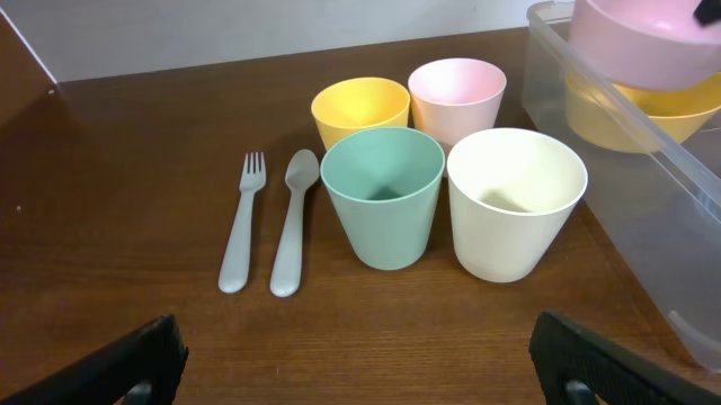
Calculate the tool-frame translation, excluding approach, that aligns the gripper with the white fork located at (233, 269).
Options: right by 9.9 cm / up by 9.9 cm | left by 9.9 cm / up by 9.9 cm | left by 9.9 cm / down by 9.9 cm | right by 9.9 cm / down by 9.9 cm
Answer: left by 9.9 cm / down by 9.9 cm
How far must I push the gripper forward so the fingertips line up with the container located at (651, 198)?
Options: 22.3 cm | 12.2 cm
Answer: 12.2 cm
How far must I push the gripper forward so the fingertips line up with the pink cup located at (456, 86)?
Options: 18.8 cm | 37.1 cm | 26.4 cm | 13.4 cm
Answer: 26.4 cm
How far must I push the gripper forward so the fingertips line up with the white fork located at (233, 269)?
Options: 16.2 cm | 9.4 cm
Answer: 16.2 cm
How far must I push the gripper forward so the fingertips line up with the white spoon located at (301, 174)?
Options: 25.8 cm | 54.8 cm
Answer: 25.8 cm
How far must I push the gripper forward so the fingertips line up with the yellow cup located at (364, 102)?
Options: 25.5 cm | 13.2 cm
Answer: 25.5 cm
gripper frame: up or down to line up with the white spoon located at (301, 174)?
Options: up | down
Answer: down
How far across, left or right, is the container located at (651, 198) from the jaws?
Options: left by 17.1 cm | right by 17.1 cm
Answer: right by 17.1 cm
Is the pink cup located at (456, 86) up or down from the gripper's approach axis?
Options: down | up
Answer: up
